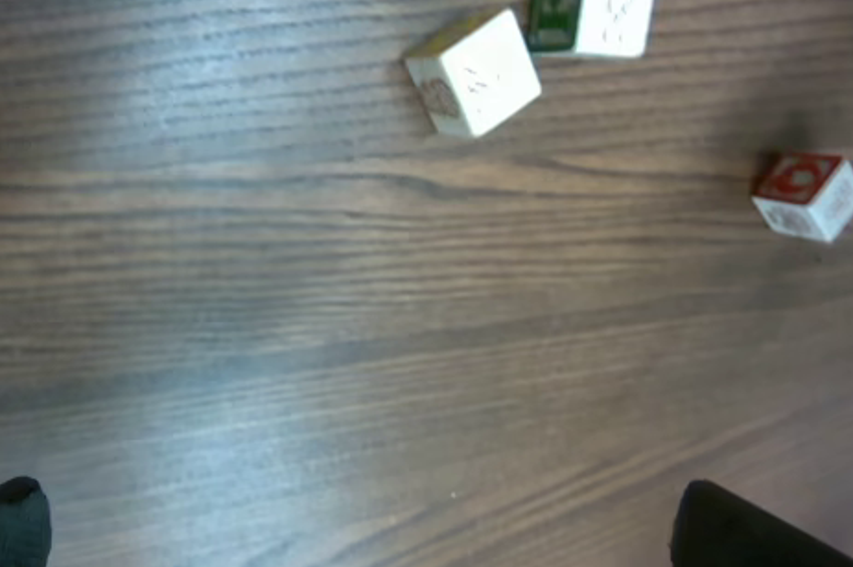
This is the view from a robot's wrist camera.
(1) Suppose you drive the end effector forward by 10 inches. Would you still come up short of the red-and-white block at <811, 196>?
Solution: Nope.
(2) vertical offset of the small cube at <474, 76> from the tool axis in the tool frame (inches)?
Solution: up: 2.1
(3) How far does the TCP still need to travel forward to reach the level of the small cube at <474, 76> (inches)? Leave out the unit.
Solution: 5.4
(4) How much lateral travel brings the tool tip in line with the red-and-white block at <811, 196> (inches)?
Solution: right: 8.5
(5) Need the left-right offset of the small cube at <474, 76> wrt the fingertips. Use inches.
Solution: right: 1.6
